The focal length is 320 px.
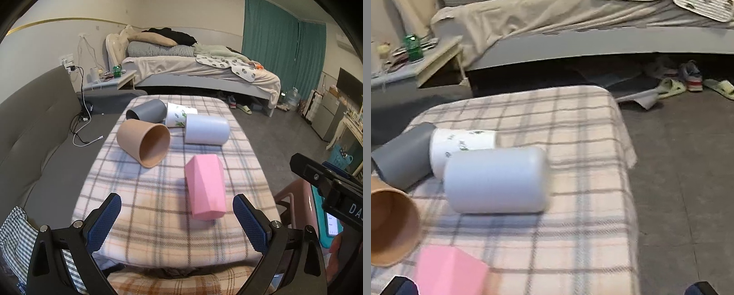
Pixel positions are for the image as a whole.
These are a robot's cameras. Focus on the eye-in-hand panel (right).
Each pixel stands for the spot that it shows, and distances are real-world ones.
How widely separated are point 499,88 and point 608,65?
68.3 cm

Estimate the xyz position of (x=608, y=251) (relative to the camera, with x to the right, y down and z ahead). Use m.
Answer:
(0.052, 0.096, 0.281)

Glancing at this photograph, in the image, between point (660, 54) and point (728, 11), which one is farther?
point (660, 54)

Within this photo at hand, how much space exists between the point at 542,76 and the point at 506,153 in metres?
1.703

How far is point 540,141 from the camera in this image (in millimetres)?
460

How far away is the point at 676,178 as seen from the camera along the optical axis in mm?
1084

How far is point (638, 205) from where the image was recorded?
1013 millimetres

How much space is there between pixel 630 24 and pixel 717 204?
36.75 inches

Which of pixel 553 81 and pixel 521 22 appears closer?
pixel 521 22

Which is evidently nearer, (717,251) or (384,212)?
(384,212)

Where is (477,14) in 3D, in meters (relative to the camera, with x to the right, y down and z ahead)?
(-0.383, -0.693, 1.513)

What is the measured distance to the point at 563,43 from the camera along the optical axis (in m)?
1.527

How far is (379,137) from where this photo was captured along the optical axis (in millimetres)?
1001

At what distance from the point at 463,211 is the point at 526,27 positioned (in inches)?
53.73

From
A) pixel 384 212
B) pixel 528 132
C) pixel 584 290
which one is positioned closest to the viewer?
pixel 584 290

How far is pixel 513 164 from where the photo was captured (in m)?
0.311

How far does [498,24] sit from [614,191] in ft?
4.607

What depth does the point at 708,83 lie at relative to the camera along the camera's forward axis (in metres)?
1.610

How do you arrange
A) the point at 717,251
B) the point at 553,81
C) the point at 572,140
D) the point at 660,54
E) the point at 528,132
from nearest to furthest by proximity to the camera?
the point at 572,140, the point at 528,132, the point at 717,251, the point at 660,54, the point at 553,81

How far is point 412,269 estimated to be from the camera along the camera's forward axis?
0.972ft

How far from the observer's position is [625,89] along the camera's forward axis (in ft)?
5.632

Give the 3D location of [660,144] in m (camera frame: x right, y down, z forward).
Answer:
(0.444, -0.021, 1.263)

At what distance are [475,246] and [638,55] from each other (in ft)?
5.821
